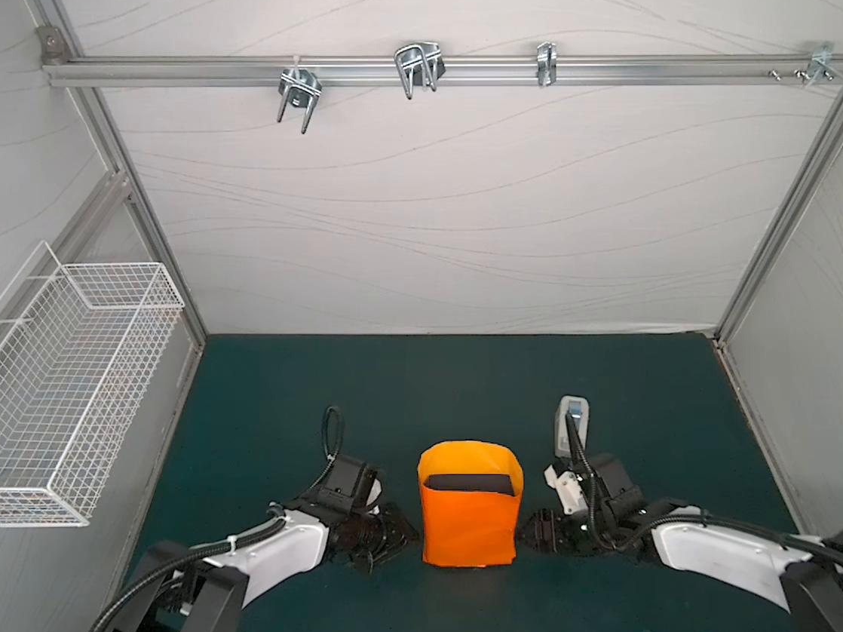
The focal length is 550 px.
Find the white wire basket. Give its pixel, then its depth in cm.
(33, 417), 70.3 cm
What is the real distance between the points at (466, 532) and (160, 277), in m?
0.577
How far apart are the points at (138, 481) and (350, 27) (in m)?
0.861
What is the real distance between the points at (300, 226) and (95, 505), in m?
0.628
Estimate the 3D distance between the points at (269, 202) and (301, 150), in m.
0.123
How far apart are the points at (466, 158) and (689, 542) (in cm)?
70.2
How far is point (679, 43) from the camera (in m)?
0.823
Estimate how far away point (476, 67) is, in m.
0.801
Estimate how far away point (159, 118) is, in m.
0.901
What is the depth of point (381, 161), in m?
0.965
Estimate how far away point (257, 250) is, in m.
1.105
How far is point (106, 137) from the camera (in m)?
0.899
